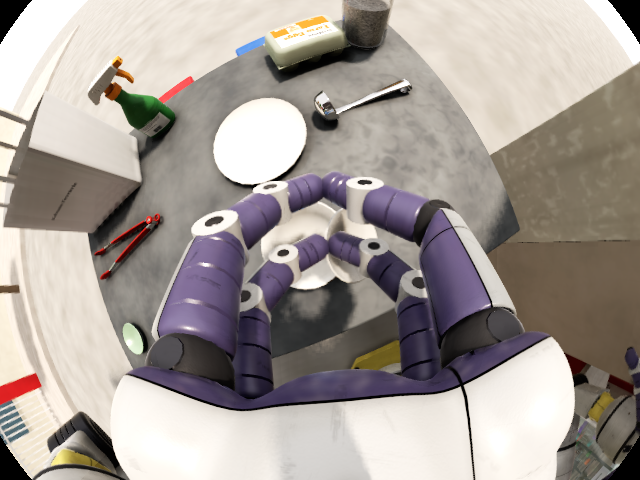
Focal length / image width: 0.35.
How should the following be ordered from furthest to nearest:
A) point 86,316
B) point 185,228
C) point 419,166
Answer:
1. point 86,316
2. point 185,228
3. point 419,166

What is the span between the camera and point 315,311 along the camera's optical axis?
36.3cm

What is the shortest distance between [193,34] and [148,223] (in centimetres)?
216.5

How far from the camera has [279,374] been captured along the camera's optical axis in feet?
3.578

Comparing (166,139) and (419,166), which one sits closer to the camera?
(419,166)

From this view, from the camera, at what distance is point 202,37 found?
119.0cm

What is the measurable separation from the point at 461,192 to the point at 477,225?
68mm

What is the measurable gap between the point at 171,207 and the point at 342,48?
0.472 m

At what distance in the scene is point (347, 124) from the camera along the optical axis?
0.366 meters

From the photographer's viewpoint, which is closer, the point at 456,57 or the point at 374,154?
the point at 374,154

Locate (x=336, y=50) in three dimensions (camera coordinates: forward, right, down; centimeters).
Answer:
(34.4, 3.3, -38.3)

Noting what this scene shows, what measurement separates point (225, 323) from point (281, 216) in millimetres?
96

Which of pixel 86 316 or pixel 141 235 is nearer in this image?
pixel 141 235

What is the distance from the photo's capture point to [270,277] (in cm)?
16.4

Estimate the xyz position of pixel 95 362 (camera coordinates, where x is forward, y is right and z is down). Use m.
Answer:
(1.210, -2.258, 1.232)

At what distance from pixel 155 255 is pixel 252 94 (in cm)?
38.8

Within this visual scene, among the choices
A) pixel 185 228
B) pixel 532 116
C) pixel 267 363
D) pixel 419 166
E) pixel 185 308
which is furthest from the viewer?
pixel 532 116

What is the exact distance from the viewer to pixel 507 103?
3.360 ft

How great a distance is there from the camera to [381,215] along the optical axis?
13.1 centimetres

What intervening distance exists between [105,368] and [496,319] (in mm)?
2677

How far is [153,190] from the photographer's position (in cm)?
39.0

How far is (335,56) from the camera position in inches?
14.58

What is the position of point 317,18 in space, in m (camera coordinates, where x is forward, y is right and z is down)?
(0.303, -0.005, -0.452)
